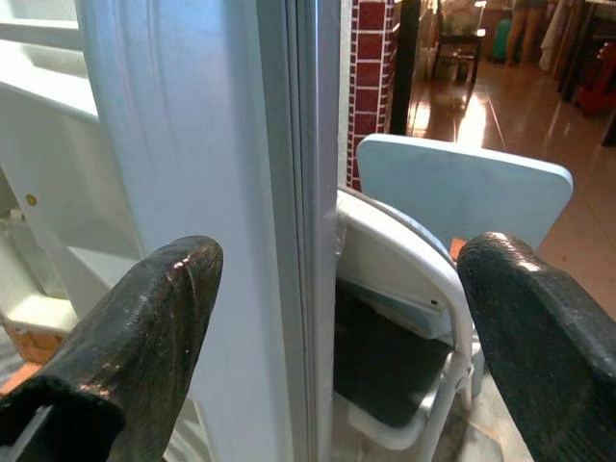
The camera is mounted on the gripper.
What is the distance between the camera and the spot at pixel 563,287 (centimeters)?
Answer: Close to 6.9cm.
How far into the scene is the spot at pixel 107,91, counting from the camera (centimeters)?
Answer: It's roughly 17.5cm from the lens.
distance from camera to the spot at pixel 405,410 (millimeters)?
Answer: The spot at pixel 405,410 sits about 507mm away.
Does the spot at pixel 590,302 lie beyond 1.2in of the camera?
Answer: yes
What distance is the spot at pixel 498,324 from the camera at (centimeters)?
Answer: Somewhere near 8.1cm.
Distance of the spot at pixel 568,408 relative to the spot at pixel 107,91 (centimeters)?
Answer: Looks like 19.7cm.
